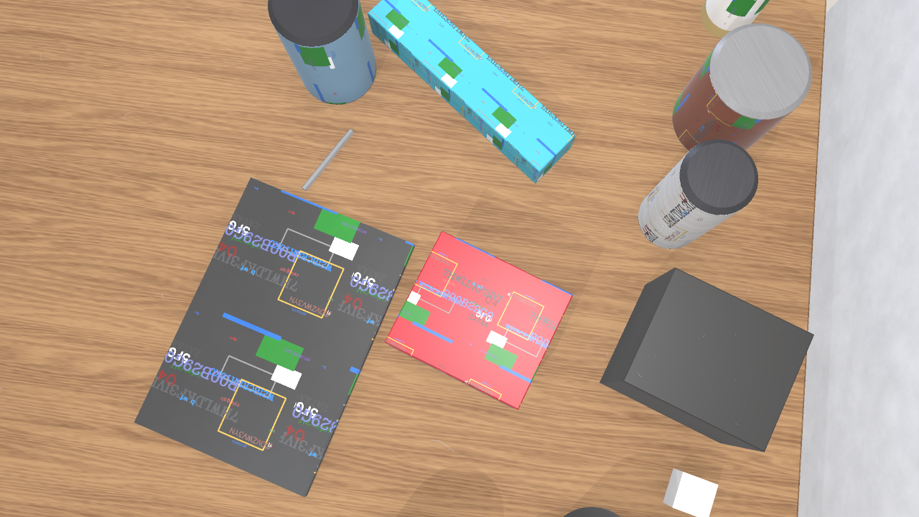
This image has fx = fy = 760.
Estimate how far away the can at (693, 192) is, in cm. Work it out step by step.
Real size ≈ 4.9 cm
Edges: (671, 170), (722, 221)
Size in the image = √((722 - 671)² + (221 - 170)²) = 72 px
Depth = focal length · real size / size in the image = 760 · 4.9 / 72 = 51.7 cm
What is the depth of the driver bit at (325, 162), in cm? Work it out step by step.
Real size ≈ 6.5 cm
Edges: (304, 189), (352, 129)
Size in the image = √((352 - 304)² + (189 - 129)²) = 77 px
Depth = focal length · real size / size in the image = 760 · 6.5 / 77 = 64.2 cm
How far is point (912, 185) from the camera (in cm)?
111.2
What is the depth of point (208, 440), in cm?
60.7
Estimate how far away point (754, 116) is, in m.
0.548
